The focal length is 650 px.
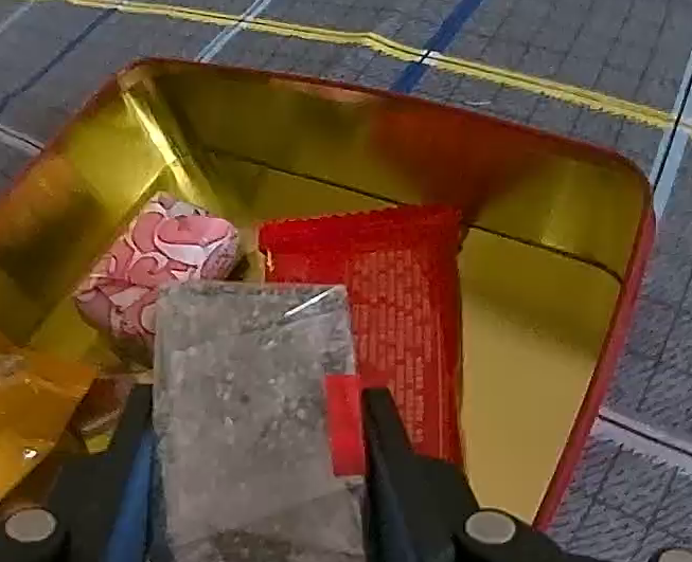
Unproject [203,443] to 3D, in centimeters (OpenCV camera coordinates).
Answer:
(-2.2, 2.7, 10.1)

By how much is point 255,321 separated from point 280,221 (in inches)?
3.55

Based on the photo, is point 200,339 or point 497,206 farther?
point 497,206

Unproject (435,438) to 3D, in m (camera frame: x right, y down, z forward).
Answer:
(0.021, 0.037, 0.149)

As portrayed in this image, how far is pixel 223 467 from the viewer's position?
9.9 centimetres

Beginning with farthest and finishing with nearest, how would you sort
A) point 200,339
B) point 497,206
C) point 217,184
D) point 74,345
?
point 217,184
point 74,345
point 497,206
point 200,339

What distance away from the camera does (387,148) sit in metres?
0.18

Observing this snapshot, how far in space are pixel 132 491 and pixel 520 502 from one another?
0.320ft

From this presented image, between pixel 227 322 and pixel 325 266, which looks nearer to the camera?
pixel 227 322

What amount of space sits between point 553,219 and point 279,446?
104mm

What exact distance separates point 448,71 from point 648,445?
0.518 feet

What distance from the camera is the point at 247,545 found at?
9.3 cm

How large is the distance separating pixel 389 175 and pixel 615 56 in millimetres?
112

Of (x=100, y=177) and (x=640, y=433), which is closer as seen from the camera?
(x=640, y=433)

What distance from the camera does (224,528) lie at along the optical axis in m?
0.09

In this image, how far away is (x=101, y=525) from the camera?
77mm

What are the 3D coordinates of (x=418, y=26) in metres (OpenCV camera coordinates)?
(0.033, -0.107, 0.262)

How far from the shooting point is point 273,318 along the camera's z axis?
0.12 m

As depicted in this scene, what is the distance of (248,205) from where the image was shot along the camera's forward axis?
224mm

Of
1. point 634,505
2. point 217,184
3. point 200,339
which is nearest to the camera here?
point 200,339

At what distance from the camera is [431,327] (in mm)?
166

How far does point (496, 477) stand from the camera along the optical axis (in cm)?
15.3

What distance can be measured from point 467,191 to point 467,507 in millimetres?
109
